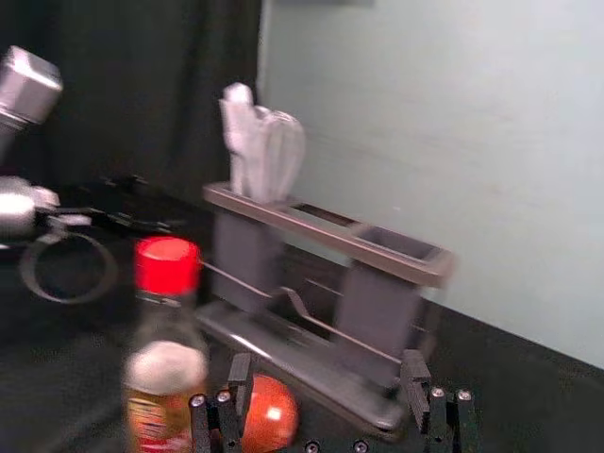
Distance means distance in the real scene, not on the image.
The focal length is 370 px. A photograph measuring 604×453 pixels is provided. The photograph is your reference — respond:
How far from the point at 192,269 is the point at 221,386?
176 millimetres

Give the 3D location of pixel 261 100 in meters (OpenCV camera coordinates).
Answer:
(-0.106, -0.344, 1.006)

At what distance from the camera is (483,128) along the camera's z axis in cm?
74.7

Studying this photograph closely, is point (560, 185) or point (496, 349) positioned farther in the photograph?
point (560, 185)

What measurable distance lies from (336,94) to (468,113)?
304mm

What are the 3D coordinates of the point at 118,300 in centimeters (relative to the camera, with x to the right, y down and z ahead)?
(-21.6, 8.7, 43.8)

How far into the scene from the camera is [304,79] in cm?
92.6

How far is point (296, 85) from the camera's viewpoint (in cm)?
93.9

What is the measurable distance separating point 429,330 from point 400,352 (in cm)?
22.2

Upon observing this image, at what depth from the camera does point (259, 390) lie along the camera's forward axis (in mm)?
302

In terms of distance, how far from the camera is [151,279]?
0.202 meters

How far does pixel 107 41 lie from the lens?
0.758m

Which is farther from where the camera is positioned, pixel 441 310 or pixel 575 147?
pixel 575 147

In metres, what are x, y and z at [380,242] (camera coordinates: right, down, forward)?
(0.071, 0.013, 0.333)

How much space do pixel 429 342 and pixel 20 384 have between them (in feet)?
1.422

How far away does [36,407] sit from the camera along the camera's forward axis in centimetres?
29.2

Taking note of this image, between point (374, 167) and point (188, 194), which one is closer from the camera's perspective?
point (374, 167)

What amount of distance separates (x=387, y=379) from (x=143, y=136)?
80.6 centimetres

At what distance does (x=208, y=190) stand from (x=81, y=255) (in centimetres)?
27.3

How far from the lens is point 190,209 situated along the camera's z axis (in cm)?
74.9

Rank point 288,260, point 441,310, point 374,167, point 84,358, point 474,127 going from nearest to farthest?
point 84,358
point 441,310
point 288,260
point 474,127
point 374,167

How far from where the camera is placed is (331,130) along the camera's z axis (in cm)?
92.2

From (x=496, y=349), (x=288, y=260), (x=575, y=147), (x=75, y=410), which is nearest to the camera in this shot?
(x=75, y=410)
